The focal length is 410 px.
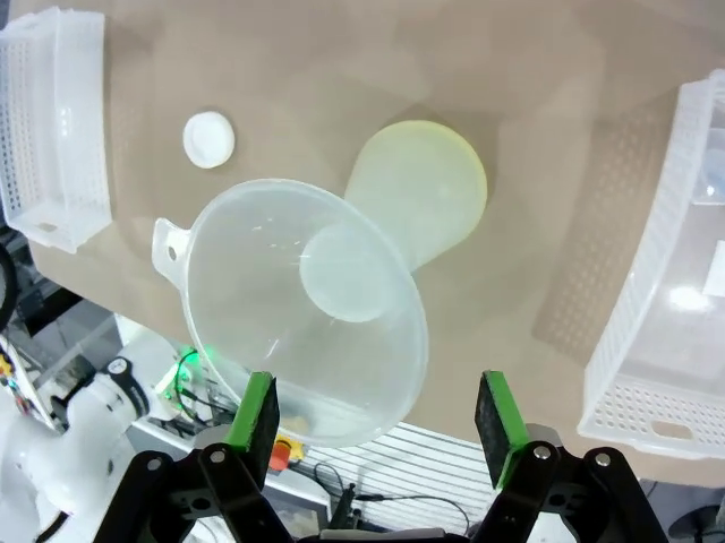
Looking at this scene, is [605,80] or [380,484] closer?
[605,80]

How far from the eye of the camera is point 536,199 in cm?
29.4

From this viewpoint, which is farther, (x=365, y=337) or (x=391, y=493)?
(x=391, y=493)

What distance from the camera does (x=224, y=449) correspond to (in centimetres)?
9.3

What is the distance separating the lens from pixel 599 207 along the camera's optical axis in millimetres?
279

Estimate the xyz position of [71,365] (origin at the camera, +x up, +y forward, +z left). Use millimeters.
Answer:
(-739, 2686, 2405)

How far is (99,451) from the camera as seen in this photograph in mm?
522

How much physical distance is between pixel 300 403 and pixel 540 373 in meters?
0.281

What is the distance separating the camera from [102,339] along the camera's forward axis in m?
2.285

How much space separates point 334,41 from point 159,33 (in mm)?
193

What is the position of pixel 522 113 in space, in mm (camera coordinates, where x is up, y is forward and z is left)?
(119, 269, -114)

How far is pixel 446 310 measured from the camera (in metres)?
0.361

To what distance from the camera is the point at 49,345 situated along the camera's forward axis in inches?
102.83

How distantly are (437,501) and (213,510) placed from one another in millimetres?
755

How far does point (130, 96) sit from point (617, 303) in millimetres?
516

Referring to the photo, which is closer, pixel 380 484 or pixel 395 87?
pixel 395 87

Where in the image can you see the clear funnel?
(307, 328)

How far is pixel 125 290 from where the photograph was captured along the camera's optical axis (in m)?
0.505
